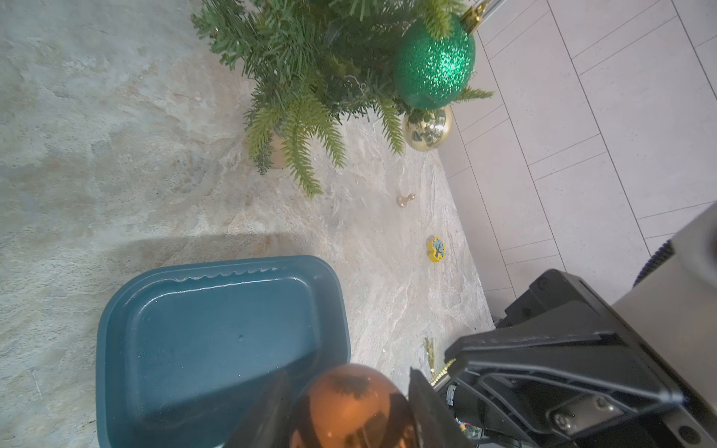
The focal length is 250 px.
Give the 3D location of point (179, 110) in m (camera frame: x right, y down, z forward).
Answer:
(-0.230, -0.158, 0.340)

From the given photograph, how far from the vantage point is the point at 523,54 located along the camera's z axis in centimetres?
57.7

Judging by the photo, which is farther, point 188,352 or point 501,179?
point 501,179

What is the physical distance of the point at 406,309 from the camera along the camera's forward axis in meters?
0.49

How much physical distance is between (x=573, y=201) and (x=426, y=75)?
59.0cm

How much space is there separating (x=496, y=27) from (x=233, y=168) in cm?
69.4

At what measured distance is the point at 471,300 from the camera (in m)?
0.63

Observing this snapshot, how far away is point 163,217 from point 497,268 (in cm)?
76.2

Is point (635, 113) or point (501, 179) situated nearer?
point (635, 113)

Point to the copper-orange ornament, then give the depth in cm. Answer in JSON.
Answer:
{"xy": [350, 404], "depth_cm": 7.1}

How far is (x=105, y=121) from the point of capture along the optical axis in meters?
0.29

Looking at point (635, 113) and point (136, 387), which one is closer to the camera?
point (136, 387)

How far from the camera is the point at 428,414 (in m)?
0.07

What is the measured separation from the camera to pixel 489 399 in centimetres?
14.0

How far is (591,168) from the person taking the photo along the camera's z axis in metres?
0.53

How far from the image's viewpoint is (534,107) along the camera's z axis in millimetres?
578

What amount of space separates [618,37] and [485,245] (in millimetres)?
462

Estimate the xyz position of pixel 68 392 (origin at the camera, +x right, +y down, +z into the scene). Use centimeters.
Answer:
(-25.6, 13.5, 22.7)
